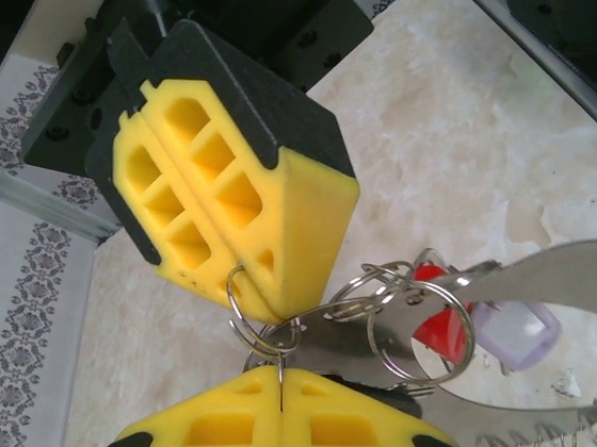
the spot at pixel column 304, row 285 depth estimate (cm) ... 10
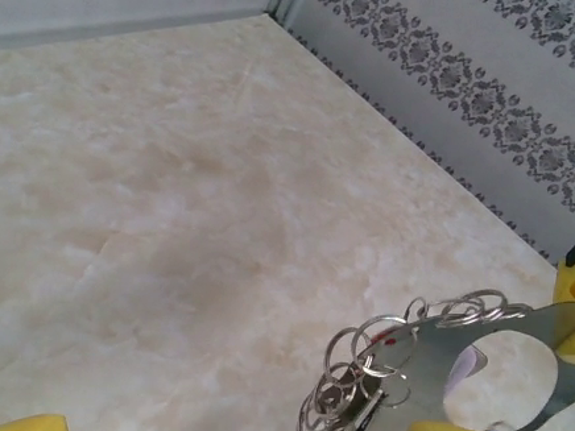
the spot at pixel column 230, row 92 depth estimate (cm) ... 65
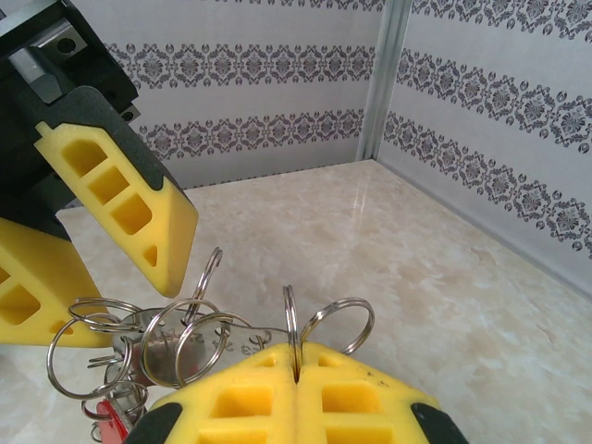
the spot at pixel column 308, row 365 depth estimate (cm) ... 8
